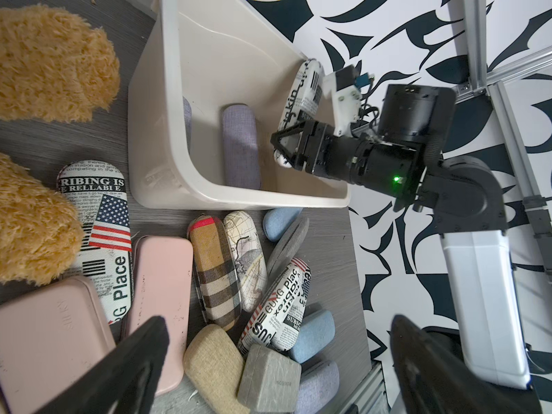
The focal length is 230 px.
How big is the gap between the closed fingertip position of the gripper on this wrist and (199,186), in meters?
0.12

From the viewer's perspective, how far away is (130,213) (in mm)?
294

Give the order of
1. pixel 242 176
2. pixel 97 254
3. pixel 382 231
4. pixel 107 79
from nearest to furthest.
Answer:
1. pixel 107 79
2. pixel 97 254
3. pixel 242 176
4. pixel 382 231

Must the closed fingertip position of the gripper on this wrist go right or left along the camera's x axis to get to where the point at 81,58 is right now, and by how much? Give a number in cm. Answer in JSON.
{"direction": "left", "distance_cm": 13.4}

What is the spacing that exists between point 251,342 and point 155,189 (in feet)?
0.83

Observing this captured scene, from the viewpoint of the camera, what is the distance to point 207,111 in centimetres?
40.0

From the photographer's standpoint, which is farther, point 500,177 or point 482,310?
point 500,177

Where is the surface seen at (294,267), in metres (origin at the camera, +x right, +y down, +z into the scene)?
(0.031, 0.097, 0.404)

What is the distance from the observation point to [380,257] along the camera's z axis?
2.698ft

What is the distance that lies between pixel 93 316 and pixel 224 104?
34.1 cm

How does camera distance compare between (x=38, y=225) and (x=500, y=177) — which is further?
(x=500, y=177)

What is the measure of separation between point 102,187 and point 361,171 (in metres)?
0.30

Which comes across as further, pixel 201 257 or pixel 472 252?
pixel 201 257

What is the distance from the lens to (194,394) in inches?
12.53

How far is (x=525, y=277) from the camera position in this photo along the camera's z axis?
59.6 centimetres

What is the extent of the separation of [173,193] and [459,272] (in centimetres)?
32.4

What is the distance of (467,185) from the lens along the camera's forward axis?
0.22 meters

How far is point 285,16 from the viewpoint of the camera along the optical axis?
43.7cm

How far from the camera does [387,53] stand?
552 millimetres

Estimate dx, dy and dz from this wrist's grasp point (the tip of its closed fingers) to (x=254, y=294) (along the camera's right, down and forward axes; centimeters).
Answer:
(-3.5, 8.8, 28.9)

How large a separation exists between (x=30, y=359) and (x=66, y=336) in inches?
1.02

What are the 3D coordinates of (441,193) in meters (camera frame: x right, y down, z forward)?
(0.169, -0.013, 0.239)

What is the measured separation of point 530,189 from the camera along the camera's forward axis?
1.919 feet

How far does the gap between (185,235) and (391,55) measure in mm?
608

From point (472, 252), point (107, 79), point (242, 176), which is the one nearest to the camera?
point (107, 79)

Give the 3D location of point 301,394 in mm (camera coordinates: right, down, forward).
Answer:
(45, 318, 430)

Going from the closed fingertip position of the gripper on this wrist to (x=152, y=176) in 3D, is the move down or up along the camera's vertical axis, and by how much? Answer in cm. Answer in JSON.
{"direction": "up", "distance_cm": 7.7}
